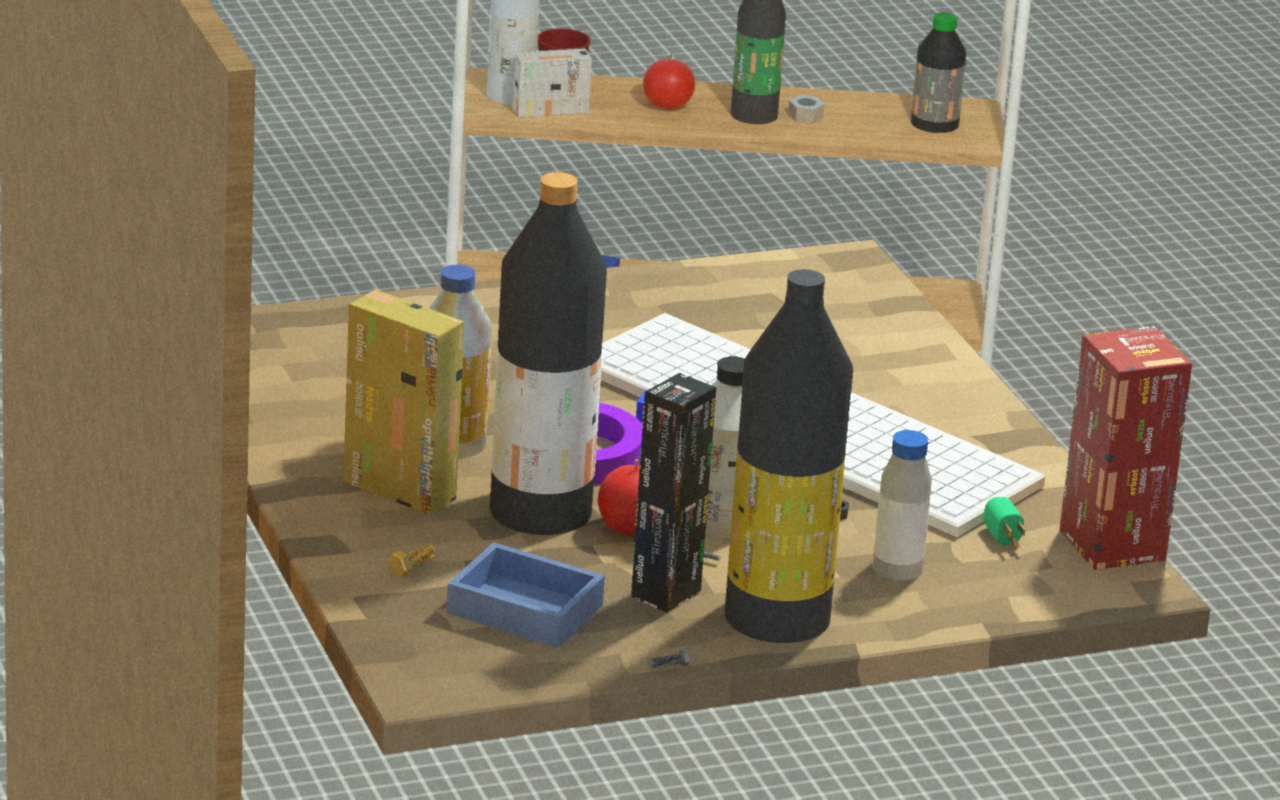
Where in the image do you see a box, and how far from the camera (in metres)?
[1125, 447], 3.627 metres

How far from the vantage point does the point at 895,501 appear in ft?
11.840

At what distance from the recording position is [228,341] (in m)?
3.176

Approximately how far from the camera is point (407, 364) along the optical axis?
364.3cm

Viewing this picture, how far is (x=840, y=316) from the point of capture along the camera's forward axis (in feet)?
13.375

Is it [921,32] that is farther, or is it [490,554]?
[921,32]

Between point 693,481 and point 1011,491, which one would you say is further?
point 1011,491

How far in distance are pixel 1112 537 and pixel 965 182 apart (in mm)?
2936

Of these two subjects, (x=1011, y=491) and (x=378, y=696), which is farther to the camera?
(x=1011, y=491)

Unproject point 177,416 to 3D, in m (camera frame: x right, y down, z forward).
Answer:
(-0.356, 0.013, 3.341)

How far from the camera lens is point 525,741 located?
509.5 centimetres

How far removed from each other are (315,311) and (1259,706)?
169.0cm

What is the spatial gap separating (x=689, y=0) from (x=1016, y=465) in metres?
3.427

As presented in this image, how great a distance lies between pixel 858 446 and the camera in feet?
12.515

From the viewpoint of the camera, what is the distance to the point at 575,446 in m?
3.644

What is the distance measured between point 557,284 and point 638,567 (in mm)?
242

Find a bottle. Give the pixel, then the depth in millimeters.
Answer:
(789, 471), 3465 millimeters

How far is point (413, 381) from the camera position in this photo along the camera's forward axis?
11.963ft

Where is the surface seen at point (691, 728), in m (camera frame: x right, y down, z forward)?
(0.061, 0.389, 5.142)
